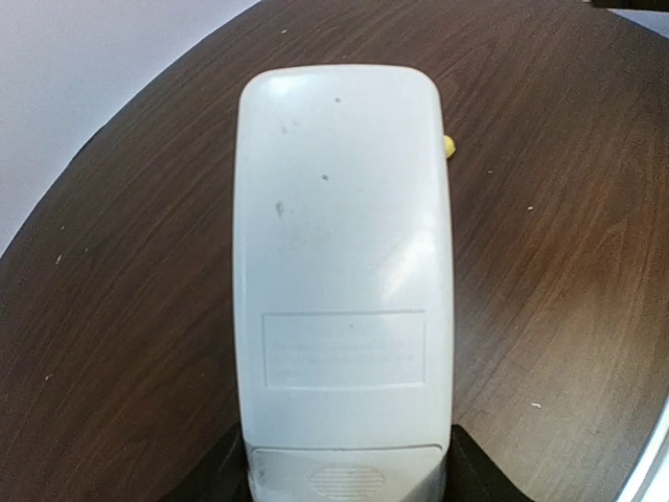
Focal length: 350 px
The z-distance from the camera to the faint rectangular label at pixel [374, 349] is 7.7cm.
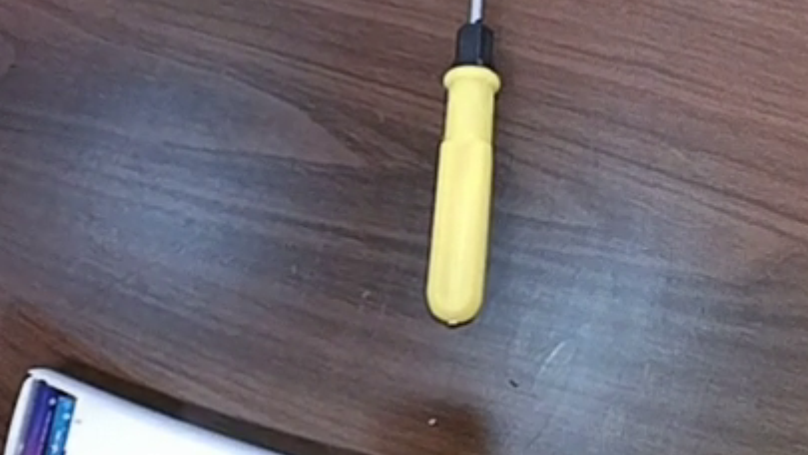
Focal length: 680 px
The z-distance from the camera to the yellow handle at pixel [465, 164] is 20.8cm.
